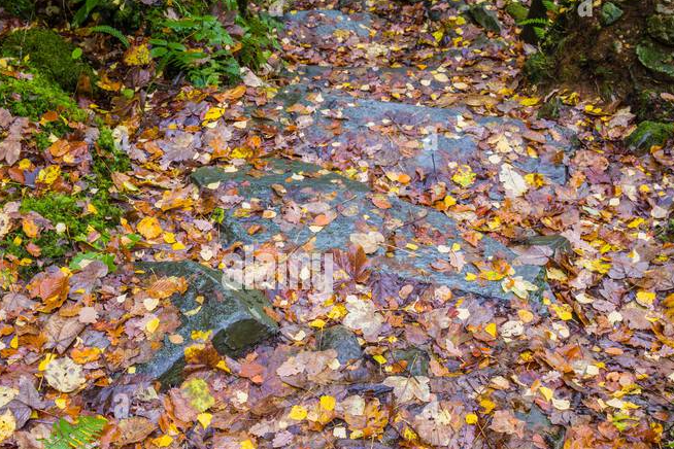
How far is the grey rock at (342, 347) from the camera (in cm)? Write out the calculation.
Endpoints: (322, 330), (362, 358)
True size ≈ 25.0 cm
Size in the image = sqrt((362 - 322)^2 + (358 - 330)^2) = 49 px
Focal length ≈ 670 px
Depth = focal length * true size / size in the image = 670 * 25.0 / 49 = 341.8 cm
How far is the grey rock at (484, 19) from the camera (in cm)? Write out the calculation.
Endpoints: (466, 6), (501, 31)
True size ≈ 41.9 cm
Size in the image = sqrt((501 - 466)^2 + (31 - 6)^2) = 43 px
Depth = focal length * true size / size in the image = 670 * 41.9 / 43 = 652.9 cm
